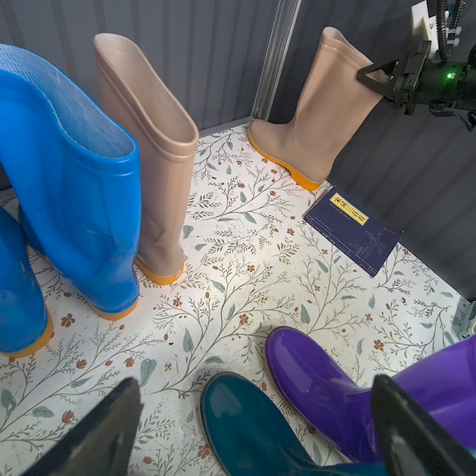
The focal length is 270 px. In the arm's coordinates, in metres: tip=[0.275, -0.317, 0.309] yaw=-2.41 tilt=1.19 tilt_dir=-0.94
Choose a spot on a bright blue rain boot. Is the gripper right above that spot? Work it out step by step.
Bright blue rain boot: at (67, 154)
Going straight down, the gripper lands at: (192, 451)
Offset right in the image ~ -0.125 m
Offset up in the image ~ 0.136 m
Image right, in the arm's axes = (cos(yaw), sin(yaw)) = (cos(-2.41), sin(-2.41)) = (-0.744, -0.668)
Image up, in the arm's axes = (-sin(yaw), cos(yaw)) = (0.668, -0.744)
Move = offset right * image right + offset up * image up = -0.125 * (-0.744, -0.668) + 0.136 * (0.668, -0.744) = (0.184, -0.018) m
Target = tip + move = (0.275, -0.317) + (0.184, -0.018) = (0.459, -0.335) m
Length of the move = sqrt(0.184**2 + (-0.018)**2) = 0.185 m
Lined up (within 0.02 m)? 0.185 >= 0.02, so no
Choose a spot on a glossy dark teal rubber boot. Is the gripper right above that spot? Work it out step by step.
Glossy dark teal rubber boot: at (255, 443)
Going straight down, the gripper lands at: (192, 451)
Offset right in the image ~ 0.059 m
Offset up in the image ~ 0.003 m
Image right, in the arm's axes = (cos(yaw), sin(yaw)) = (cos(-2.41), sin(-2.41)) = (-0.744, -0.668)
Image up, in the arm's axes = (-sin(yaw), cos(yaw)) = (0.668, -0.744)
Move = offset right * image right + offset up * image up = 0.059 * (-0.744, -0.668) + 0.003 * (0.668, -0.744) = (-0.042, -0.042) m
Target = tip + move = (0.275, -0.317) + (-0.042, -0.042) = (0.233, -0.359) m
Length of the move = sqrt((-0.042)**2 + (-0.042)**2) = 0.059 m
Lined up (within 0.02 m)? 0.059 >= 0.02, so no
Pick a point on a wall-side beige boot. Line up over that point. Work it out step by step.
Wall-side beige boot: at (139, 101)
Going straight down, the gripper lands at: (192, 451)
Offset right in the image ~ -0.094 m
Offset up in the image ~ 0.203 m
Image right, in the arm's axes = (cos(yaw), sin(yaw)) = (cos(-2.41), sin(-2.41)) = (-0.744, -0.668)
Image up, in the arm's axes = (-sin(yaw), cos(yaw)) = (0.668, -0.744)
Move = offset right * image right + offset up * image up = -0.094 * (-0.744, -0.668) + 0.203 * (0.668, -0.744) = (0.206, -0.088) m
Target = tip + move = (0.275, -0.317) + (0.206, -0.088) = (0.481, -0.405) m
Length of the move = sqrt(0.206**2 + (-0.088)**2) = 0.224 m
Lined up already (within 0.02 m)? 0.224 >= 0.02, so no
